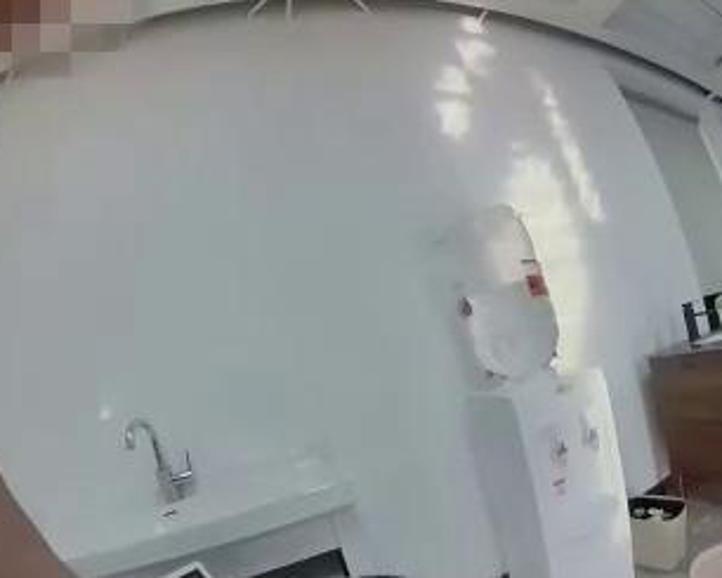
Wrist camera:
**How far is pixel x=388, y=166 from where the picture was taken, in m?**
1.446 m.

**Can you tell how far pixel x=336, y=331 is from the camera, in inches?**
47.0 in.

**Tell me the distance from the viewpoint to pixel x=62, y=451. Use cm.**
91.0 cm.

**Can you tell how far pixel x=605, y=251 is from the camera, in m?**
1.564 m.

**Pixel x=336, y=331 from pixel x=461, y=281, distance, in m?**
0.443 m.

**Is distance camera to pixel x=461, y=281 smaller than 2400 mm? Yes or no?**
Yes.

